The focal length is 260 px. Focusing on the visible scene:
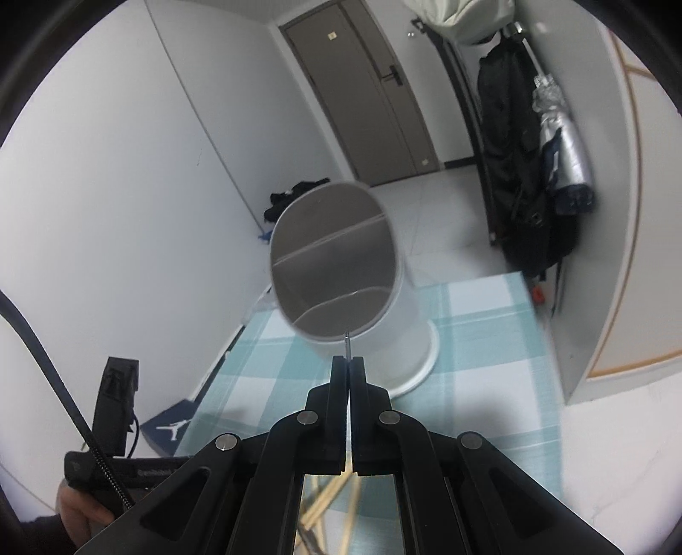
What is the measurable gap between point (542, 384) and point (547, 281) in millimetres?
641

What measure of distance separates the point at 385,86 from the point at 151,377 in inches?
102.39

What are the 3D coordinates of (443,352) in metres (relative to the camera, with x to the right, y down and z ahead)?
(0.097, 0.059, 0.254)

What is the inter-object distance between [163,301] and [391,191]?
76.69 inches

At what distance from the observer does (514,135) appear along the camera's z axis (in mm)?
301

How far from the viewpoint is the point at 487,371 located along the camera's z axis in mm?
214

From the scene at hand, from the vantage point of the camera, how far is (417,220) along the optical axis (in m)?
1.511

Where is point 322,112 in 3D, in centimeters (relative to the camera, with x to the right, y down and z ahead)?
(-24.8, -173.1, 205.2)

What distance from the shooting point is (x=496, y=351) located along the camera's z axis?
0.224m

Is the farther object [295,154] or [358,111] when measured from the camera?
[358,111]

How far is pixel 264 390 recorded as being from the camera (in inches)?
12.36

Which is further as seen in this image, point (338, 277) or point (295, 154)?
point (295, 154)

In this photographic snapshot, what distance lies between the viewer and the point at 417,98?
1.761 meters

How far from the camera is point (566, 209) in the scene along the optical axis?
284 mm

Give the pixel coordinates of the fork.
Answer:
(347, 343)

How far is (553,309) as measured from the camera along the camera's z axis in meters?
0.546

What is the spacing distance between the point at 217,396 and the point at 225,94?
1.688 m

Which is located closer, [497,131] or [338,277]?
[338,277]
